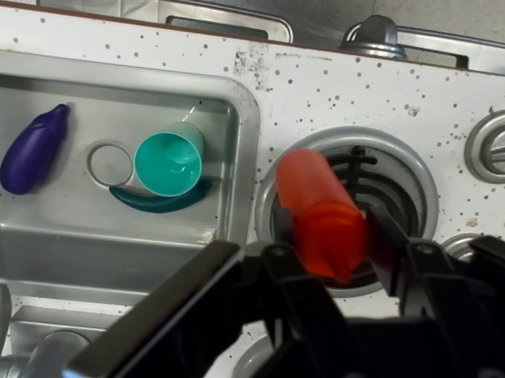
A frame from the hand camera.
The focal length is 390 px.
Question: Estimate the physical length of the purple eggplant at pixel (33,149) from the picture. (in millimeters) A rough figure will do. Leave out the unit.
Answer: 81

